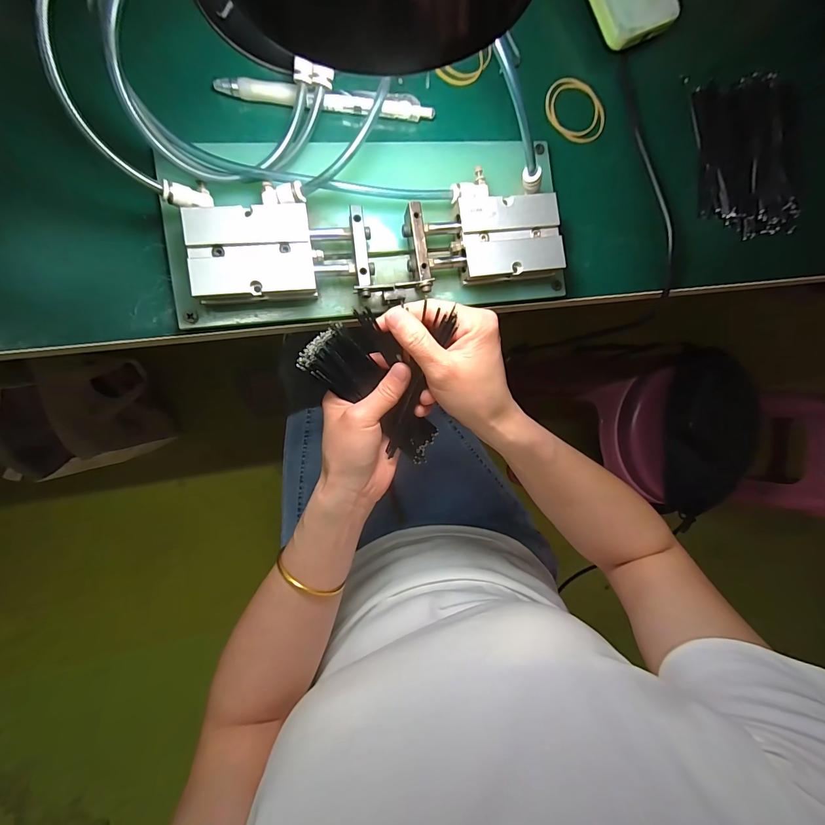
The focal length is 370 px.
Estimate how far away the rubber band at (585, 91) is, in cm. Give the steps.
Edge pixels: (575, 77), (575, 144)
True span ≈ 5.4 cm
Span in pixels = 144 - 77 = 67 px
Distance = focal length · true span / span in pixels = 370 · 5.4 / 67 = 29.8 cm
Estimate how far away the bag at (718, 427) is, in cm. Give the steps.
Edge pixels: (693, 345), (684, 531)
True span ≈ 31.0 cm
Span in pixels = √((693 - 684)² + (531 - 345)²) = 186 px
Distance = focal length · true span / span in pixels = 370 · 31.0 / 186 = 61.7 cm
